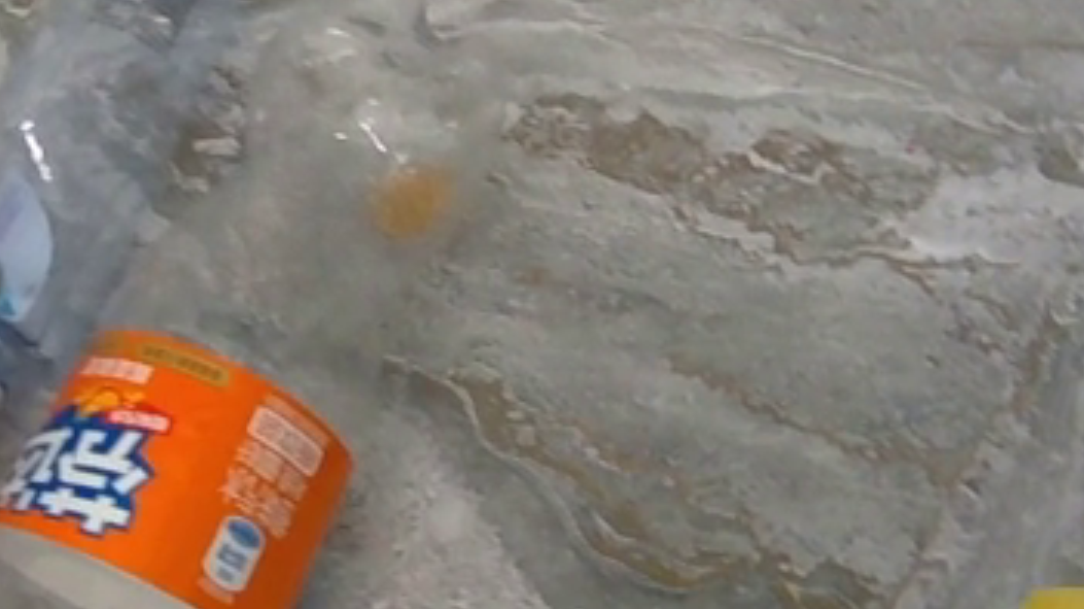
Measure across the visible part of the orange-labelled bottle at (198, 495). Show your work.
True size ≈ 6.4 cm
Opposite edges: (48, 420), (313, 553)
Size in pixels = sqrt((313 - 48)^2 + (553 - 420)^2) = 297 px
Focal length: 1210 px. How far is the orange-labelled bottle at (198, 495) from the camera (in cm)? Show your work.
Distance = focal length * true size / size in pixels = 1210 * 6.4 / 297 = 26.1 cm
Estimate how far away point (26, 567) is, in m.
0.248
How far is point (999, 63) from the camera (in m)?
0.347
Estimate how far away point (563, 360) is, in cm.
31.8
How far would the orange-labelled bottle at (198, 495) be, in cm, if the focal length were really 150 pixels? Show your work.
Distance = focal length * true size / size in pixels = 150 * 6.4 / 297 = 3.2 cm
